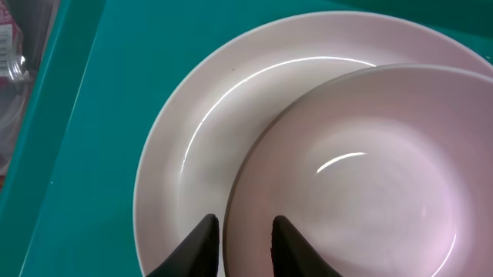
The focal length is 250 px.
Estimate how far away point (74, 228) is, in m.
0.154
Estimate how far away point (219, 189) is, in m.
0.136
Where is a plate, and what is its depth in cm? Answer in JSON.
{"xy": [310, 47], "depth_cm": 12.7}
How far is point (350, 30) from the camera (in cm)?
12.0
